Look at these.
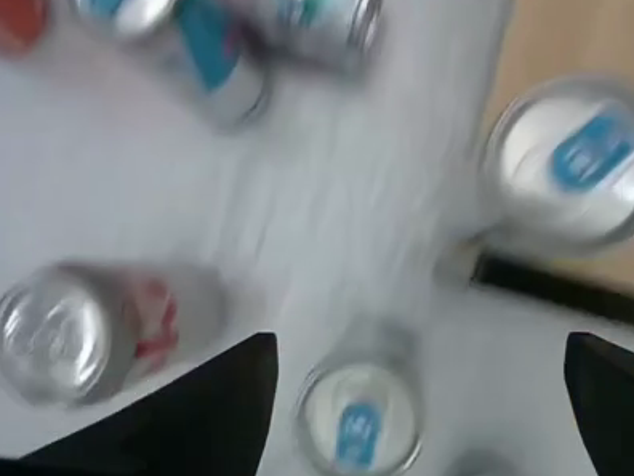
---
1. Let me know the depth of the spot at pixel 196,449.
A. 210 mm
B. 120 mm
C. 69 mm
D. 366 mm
C
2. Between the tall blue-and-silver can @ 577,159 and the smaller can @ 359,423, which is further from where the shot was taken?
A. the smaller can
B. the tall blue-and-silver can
A
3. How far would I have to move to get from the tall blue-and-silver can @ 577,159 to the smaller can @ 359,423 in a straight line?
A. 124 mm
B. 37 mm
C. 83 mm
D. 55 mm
A
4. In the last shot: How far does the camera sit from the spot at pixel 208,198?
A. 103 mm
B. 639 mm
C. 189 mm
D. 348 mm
D
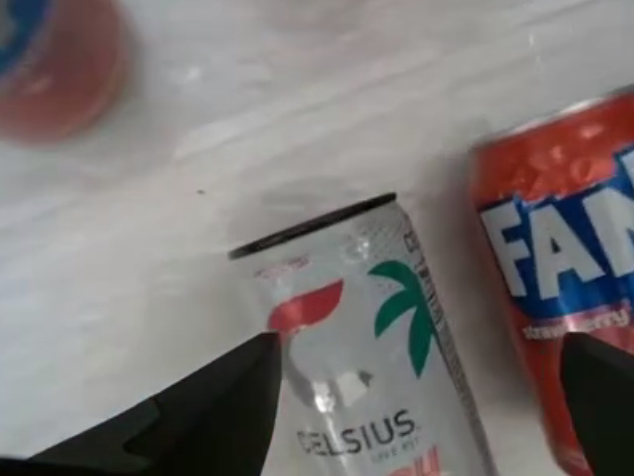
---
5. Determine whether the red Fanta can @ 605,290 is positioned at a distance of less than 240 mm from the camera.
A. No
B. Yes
B
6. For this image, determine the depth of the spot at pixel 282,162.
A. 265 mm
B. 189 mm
B
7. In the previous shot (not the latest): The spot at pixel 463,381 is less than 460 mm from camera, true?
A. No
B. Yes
B
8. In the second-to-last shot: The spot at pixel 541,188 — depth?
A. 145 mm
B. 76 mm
A
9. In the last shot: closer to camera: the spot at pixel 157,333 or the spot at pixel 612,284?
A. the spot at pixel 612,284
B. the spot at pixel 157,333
A
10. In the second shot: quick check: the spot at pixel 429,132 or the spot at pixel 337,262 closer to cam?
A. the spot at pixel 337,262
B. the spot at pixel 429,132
A
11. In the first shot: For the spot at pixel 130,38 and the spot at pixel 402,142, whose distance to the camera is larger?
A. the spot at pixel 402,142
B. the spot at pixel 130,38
A
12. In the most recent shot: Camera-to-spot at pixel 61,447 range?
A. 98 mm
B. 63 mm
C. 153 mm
B
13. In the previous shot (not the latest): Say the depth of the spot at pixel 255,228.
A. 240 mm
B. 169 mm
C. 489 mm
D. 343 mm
D
